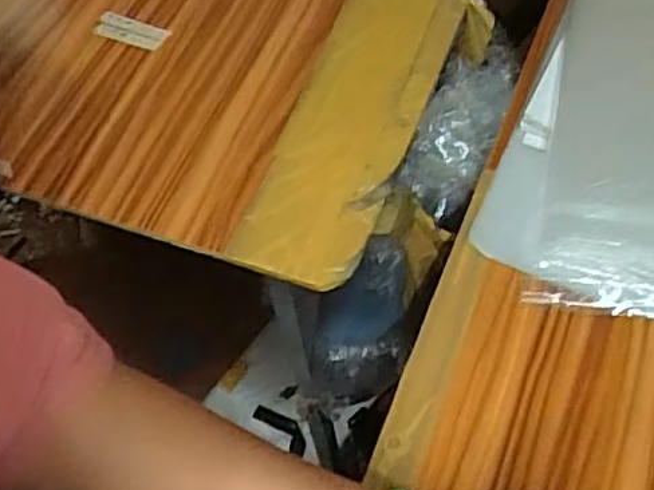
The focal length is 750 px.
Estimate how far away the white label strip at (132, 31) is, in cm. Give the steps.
Edge pixels: (96, 21), (164, 42)
Physical size ≈ 6.1 cm
Size in the image = √((164 − 96)² + (42 − 21)²) = 71 px
Depth = focal length × physical size / size in the image = 750 × 6.1 / 71 = 64.4 cm
